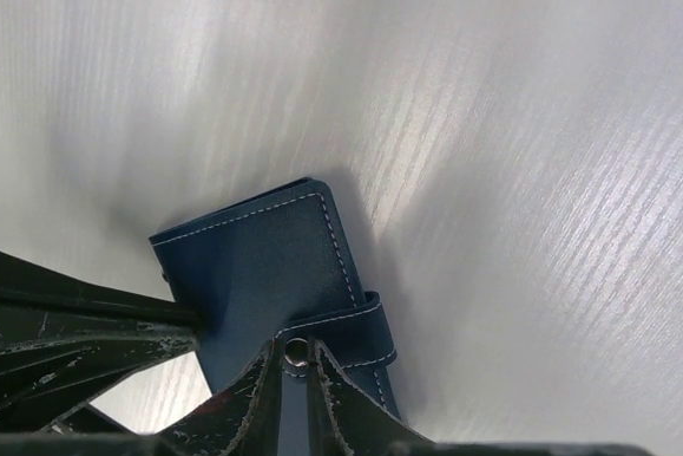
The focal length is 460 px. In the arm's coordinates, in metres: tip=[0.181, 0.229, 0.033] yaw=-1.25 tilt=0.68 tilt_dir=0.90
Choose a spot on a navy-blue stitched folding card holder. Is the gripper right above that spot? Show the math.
Navy-blue stitched folding card holder: at (264, 266)
Spot straight below the gripper: (301, 342)
Offset right in the picture: about -0.018 m
Offset up in the picture: about 0.023 m
Picture right, in the arm's axes = (cos(yaw), sin(yaw)) = (cos(-1.25), sin(-1.25)) = (0.315, -0.949)
Picture up, in the arm's axes = (-sin(yaw), cos(yaw)) = (0.949, 0.315)
Move = offset right * picture right + offset up * picture up = -0.018 * (0.315, -0.949) + 0.023 * (0.949, 0.315) = (0.016, 0.024) m
New position = tip + move = (0.181, 0.229) + (0.016, 0.024) = (0.197, 0.253) m
Distance to move = sqrt(0.016^2 + 0.024^2) = 0.029 m
Lined up (within 0.02 m)? 0.029 >= 0.02, so no
